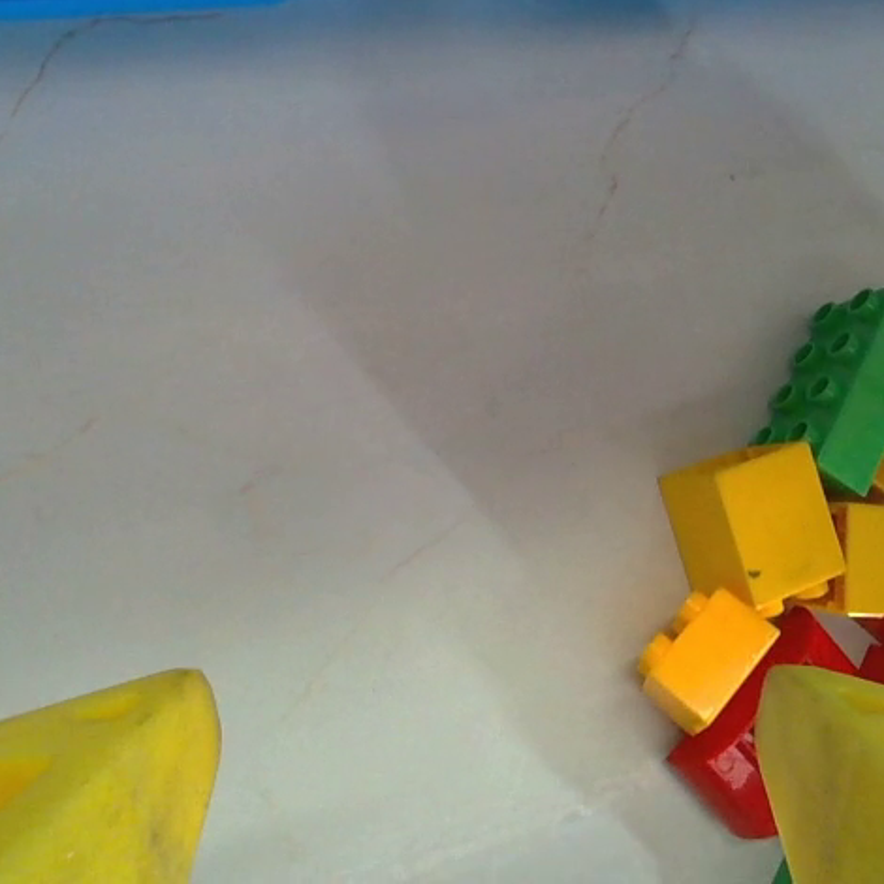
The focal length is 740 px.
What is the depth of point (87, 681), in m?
0.18
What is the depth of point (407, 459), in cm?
20.6
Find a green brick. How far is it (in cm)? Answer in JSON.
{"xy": [856, 367], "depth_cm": 21.3}
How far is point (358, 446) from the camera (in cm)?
20.3
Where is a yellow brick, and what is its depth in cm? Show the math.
Location: (693, 668)
Opposite edges: (660, 708), (744, 604)
Size in pixels = sqrt((744 - 660)^2 + (708 - 604)^2) = 134 px
True size ≈ 3.8 cm
Distance from the camera = focal length * true size / size in pixels = 740 * 3.8 / 134 = 21.0 cm
